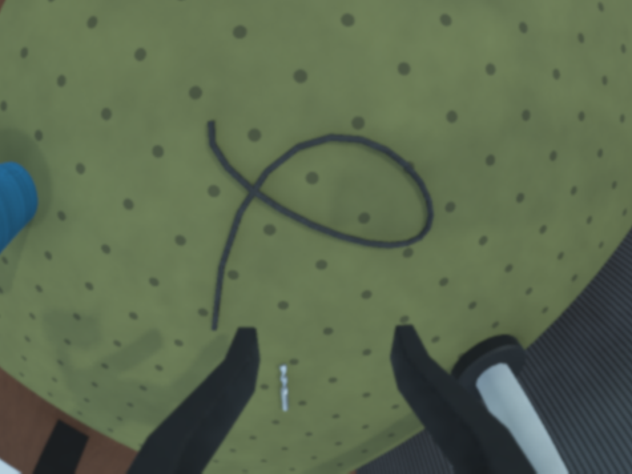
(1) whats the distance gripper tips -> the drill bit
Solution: I'd put it at 0.206 m.
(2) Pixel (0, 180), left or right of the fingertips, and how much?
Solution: About 0.230 m to the left.
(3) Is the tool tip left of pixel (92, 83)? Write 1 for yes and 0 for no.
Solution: 0
